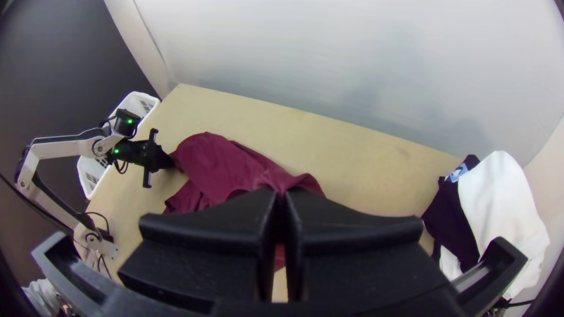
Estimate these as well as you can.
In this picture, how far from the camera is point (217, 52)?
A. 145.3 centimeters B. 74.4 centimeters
B. 74.4 centimeters
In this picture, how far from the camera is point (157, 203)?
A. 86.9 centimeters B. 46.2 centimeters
B. 46.2 centimeters
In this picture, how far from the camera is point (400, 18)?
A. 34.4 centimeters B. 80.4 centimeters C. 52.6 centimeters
A. 34.4 centimeters
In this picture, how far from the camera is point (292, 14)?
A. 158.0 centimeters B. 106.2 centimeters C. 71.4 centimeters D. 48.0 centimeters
D. 48.0 centimeters
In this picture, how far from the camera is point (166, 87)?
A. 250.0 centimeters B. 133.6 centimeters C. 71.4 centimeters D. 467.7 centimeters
B. 133.6 centimeters
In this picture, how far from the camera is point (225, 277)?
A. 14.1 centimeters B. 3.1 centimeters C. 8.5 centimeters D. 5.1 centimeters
B. 3.1 centimeters
